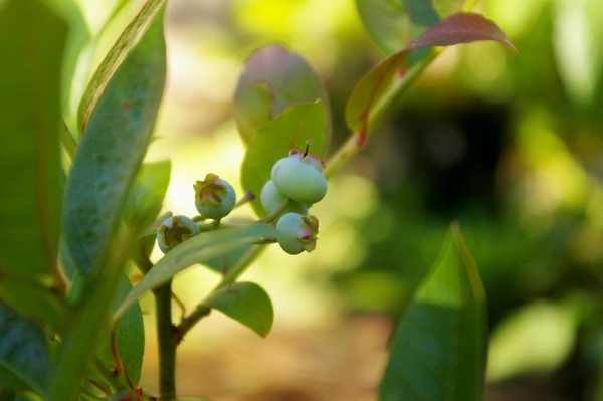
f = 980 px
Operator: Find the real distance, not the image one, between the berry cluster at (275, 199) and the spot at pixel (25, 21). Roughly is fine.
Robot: It comes to 0.06 m.
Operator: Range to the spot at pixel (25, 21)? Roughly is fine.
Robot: Its depth is about 0.12 m.
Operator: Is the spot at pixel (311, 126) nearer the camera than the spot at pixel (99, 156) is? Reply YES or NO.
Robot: NO
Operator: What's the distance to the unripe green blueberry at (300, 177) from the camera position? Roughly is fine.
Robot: 0.15 m.
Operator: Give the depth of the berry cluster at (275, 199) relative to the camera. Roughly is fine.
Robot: Roughly 0.16 m from the viewpoint.
